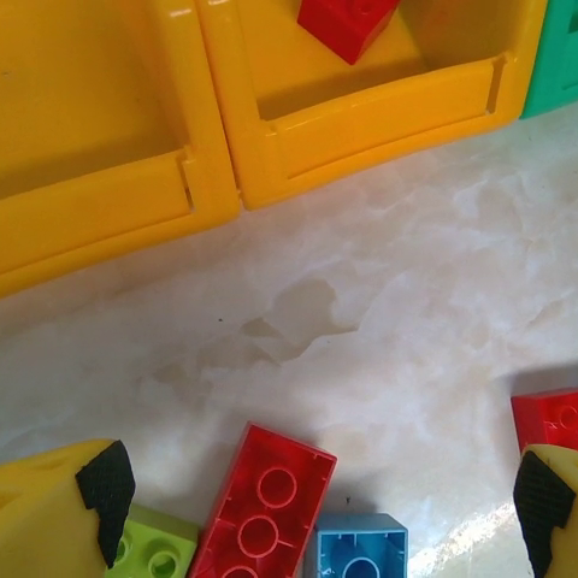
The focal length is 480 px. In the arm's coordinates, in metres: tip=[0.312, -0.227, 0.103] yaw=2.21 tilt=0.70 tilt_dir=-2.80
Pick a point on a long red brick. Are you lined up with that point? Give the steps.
Long red brick: pixel (267, 500)
Spot straight below the gripper: (270, 436)
Gap right in the picture: about -0.001 m
Gap up in the picture: about -0.021 m
Picture right, in the arm's axes = (cos(yaw), sin(yaw)) = (cos(2.21), sin(2.21)) = (-0.597, 0.803)
Picture up, in the arm's axes = (-sin(yaw), cos(yaw)) = (-0.803, -0.597)
Move = gap right * picture right + gap up * picture up = -0.001 * (-0.597, 0.803) + (-0.021) * (-0.803, -0.597) = (0.017, 0.012) m
Target = tip + move = (0.312, -0.227) + (0.017, 0.012) = (0.329, -0.215) m
Distance to move = sqrt(0.017^2 + 0.012^2) = 0.021 m
Lined up (within 0.02 m)? 0.021 >= 0.02, so no
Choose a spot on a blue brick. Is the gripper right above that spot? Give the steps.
Blue brick: pixel (355, 548)
Spot straight below the gripper: (270, 436)
Gap right in the picture: about 0.031 m
Gap up in the picture: about -0.038 m
Picture right, in the arm's axes = (cos(yaw), sin(yaw)) = (cos(2.21), sin(2.21)) = (-0.597, 0.803)
Picture up, in the arm's axes = (-sin(yaw), cos(yaw)) = (-0.803, -0.597)
Move = gap right * picture right + gap up * picture up = 0.031 * (-0.597, 0.803) + (-0.038) * (-0.803, -0.597) = (0.012, 0.048) m
Target = tip + move = (0.312, -0.227) + (0.012, 0.048) = (0.324, -0.179) m
Distance to move = sqrt(0.012^2 + 0.048^2) = 0.049 m
Lined up (within 0.02 m)? 0.049 >= 0.02, so no
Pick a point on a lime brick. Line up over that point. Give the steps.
Lime brick: pixel (152, 548)
Spot straight below the gripper: (270, 436)
Gap right in the picture: about -0.036 m
Gap up in the picture: about -0.035 m
Picture right, in the arm's axes = (cos(yaw), sin(yaw)) = (cos(2.21), sin(2.21)) = (-0.597, 0.803)
Picture up, in the arm's axes = (-sin(yaw), cos(yaw)) = (-0.803, -0.597)
Move = gap right * picture right + gap up * picture up = -0.036 * (-0.597, 0.803) + (-0.035) * (-0.803, -0.597) = (0.050, -0.008) m
Target = tip + move = (0.312, -0.227) + (0.050, -0.008) = (0.362, -0.235) m
Distance to move = sqrt(0.050^2 + (-0.008)^2) = 0.051 m
Lined up before the move (within 0.02 m)? 0.051 >= 0.02, so no
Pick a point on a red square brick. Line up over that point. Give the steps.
Red square brick: pixel (344, 22)
Spot straight below the gripper: (270, 436)
Gap right in the picture: about 0.024 m
Gap up in the picture: about 0.164 m
Picture right, in the arm's axes = (cos(yaw), sin(yaw)) = (cos(2.21), sin(2.21)) = (-0.597, 0.803)
Picture up, in the arm's axes = (-sin(yaw), cos(yaw)) = (-0.803, -0.597)
Move = gap right * picture right + gap up * picture up = 0.024 * (-0.597, 0.803) + 0.164 * (-0.803, -0.597) = (-0.146, -0.079) m
Target = tip + move = (0.312, -0.227) + (-0.146, -0.079) = (0.166, -0.306) m
Distance to move = sqrt((-0.146)^2 + (-0.079)^2) = 0.166 m
Lined up before the move (within 0.02 m)? 0.166 >= 0.02, so no
